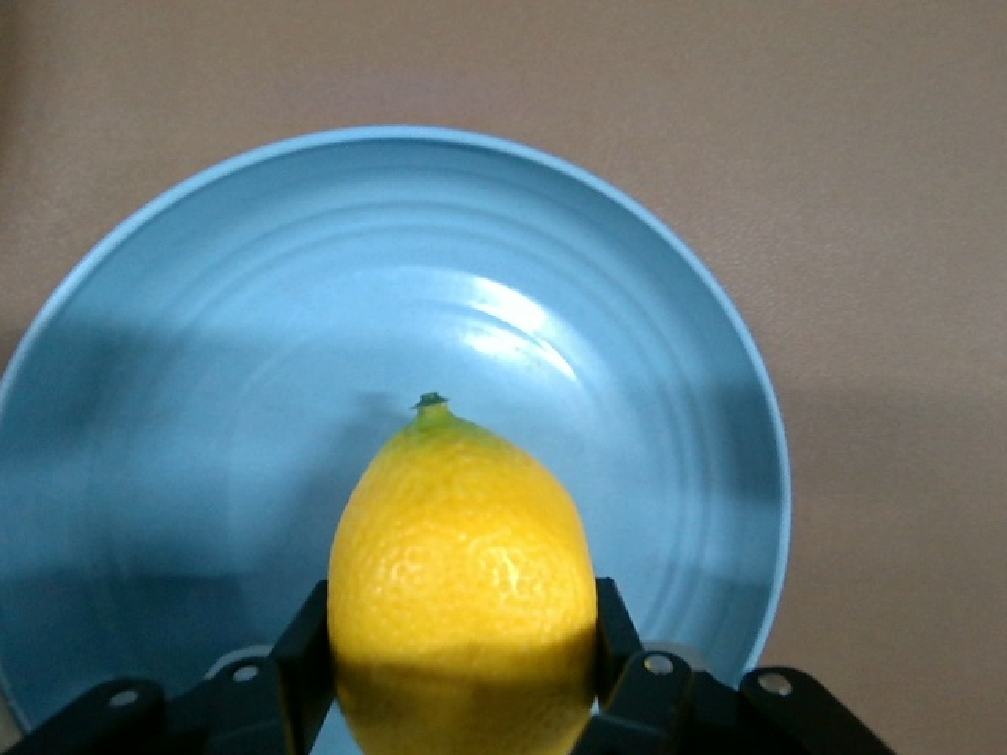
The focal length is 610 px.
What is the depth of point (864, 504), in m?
0.20
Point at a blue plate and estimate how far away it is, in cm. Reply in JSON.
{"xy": [208, 384], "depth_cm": 15.4}
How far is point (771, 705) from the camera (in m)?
0.10
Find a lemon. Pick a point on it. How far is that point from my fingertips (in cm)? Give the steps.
Where the fingertips would meet: at (467, 601), depth: about 16.4 cm
Lemon: at (463, 598), depth: about 11.2 cm
Forward = object depth - fingertip depth = 11.2 - 16.4 = -5.2 cm
Right of the fingertips: about 0.3 cm
Down from the fingertips: about -1.9 cm
Straight-line distance = sqrt(forward^2 + right^2 + down^2) = sqrt((-5.2)^2 + 0.3^2 + (-1.9)^2) = 5.5 cm
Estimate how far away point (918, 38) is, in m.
0.19
